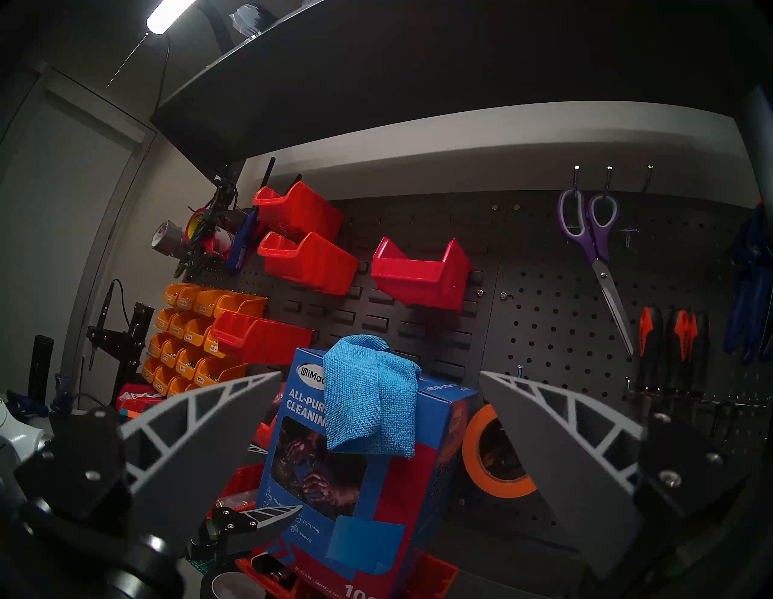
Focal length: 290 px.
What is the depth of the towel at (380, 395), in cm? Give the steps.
Physical span: about 8.8 cm
Edge pixels: (324, 391), (416, 398)
Apparent span = sqrt((416 - 324)^2 + (398 - 391)^2) = 92 px
Depth = focal length * physical span / apparent span = 290 * 8.8 / 92 = 27.7 cm
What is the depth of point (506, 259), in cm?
44.9
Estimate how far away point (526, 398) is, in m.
0.080
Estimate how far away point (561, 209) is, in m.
0.339
